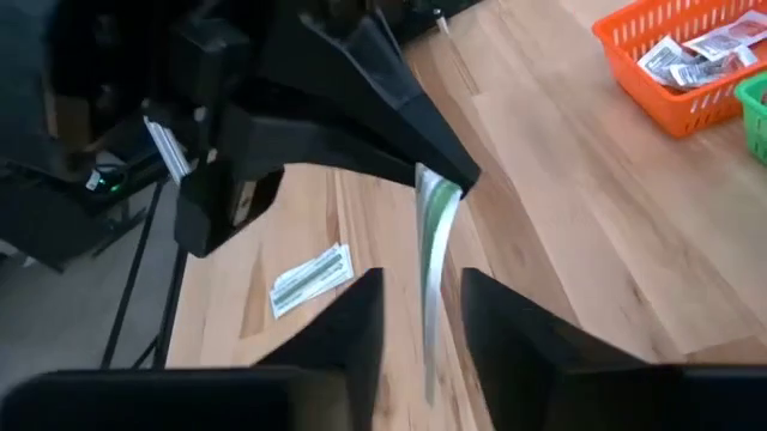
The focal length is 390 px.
Q1. Which direction, right or left, do you sweep the white packet at [744, 31] to get it farther from the gripper, as the camera sees it?
[A] left
[B] right
A1. B

Q2. If only the right half of the picture were blacked out, would the orange basket at [629, 31] be mostly blacked out too?
[A] no
[B] yes
A2. B

Q3. Is the gripper's right side, from the camera's view, the side facing the white packet at [744, 31]?
[A] yes
[B] no
A3. A

